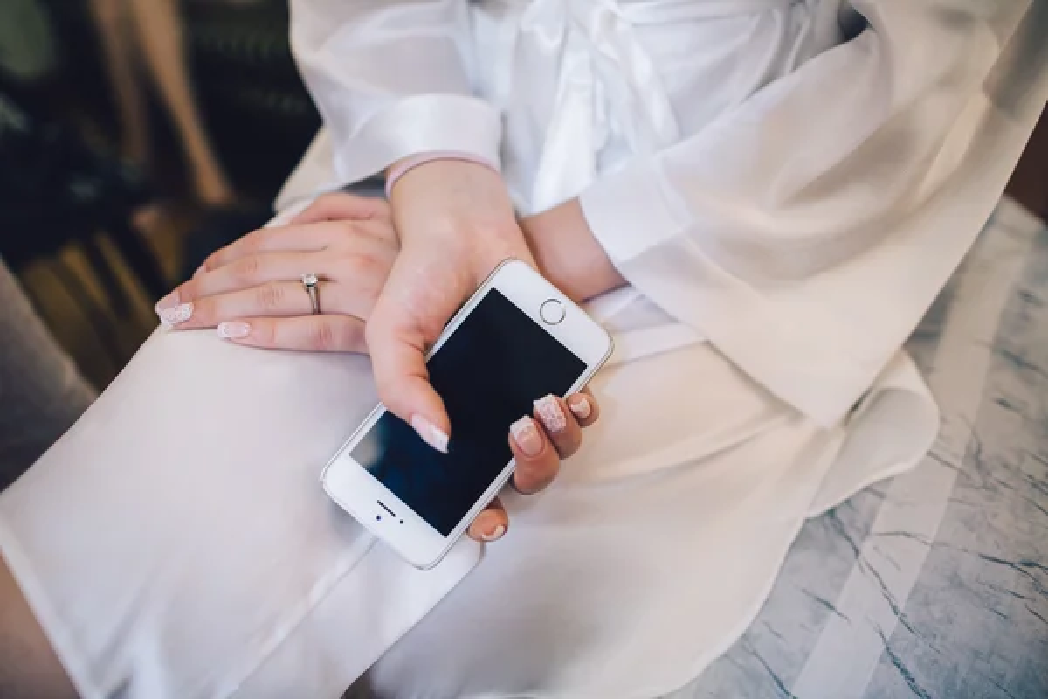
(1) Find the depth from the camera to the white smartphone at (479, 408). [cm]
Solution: The depth is 48.9 cm.
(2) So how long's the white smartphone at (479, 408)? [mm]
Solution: Estimated 118 mm.
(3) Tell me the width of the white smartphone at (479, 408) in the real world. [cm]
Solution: 4.9 cm, roughly.
